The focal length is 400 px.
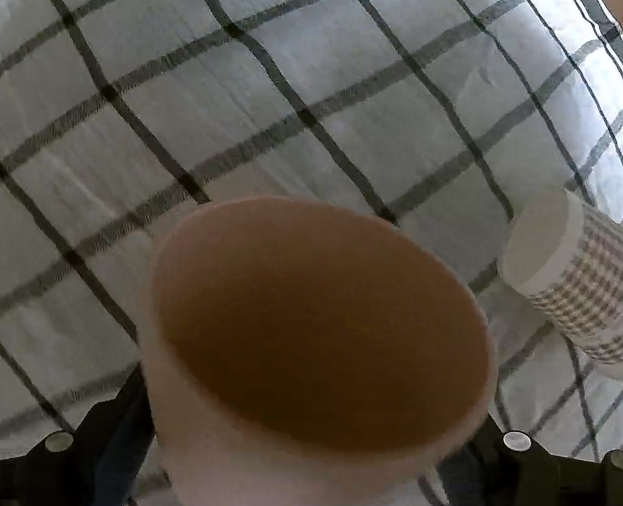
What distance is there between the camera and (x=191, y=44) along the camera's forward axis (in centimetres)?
15.2

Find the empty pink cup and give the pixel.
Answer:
(318, 378)

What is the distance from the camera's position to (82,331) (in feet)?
0.470

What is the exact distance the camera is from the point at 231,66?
156 millimetres

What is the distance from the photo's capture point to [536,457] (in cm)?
6.9

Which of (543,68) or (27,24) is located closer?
(27,24)

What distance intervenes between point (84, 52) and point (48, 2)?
0.044m

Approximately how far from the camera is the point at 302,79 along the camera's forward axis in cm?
16.2

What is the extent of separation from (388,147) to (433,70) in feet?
0.168

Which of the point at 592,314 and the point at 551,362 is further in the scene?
the point at 551,362

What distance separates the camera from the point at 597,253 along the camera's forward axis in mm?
135

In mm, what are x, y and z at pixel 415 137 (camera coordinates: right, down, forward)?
(48, -53, 173)

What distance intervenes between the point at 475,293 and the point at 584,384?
0.118 m

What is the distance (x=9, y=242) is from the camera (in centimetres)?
13.5

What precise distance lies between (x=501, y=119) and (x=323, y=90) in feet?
0.317

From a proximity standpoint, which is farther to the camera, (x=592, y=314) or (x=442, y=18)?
(x=442, y=18)

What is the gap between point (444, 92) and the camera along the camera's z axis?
17.7 cm

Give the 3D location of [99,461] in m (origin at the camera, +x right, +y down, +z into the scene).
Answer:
(-0.044, 0.044, 0.066)
